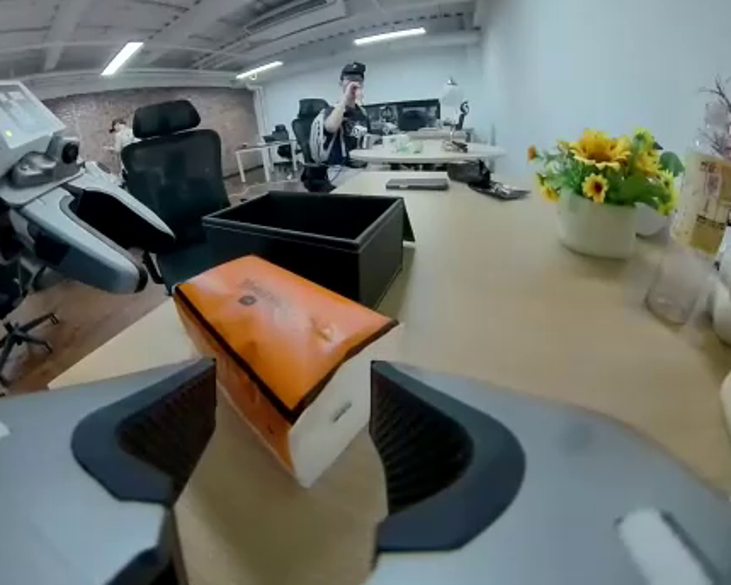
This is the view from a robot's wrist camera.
camera range to point (300, 126) - 1.9 m.
point (274, 390) z-depth - 0.1 m.
sensor-to-point (504, 118) distance - 2.8 m.
point (300, 126)–point (478, 337) distance - 2.4 m.
Euclidean point (165, 80)–point (504, 118) - 5.8 m.
point (169, 176) camera distance - 0.9 m.
point (165, 80) depth estimate - 2.7 m.
